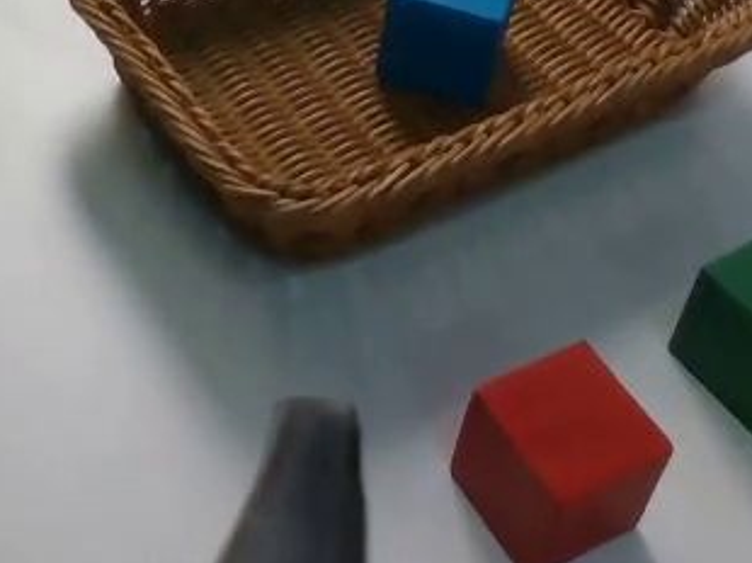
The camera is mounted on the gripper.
the red cube at (561, 452) measured width - 67 mm
range to the red cube at (561, 452) - 485 mm
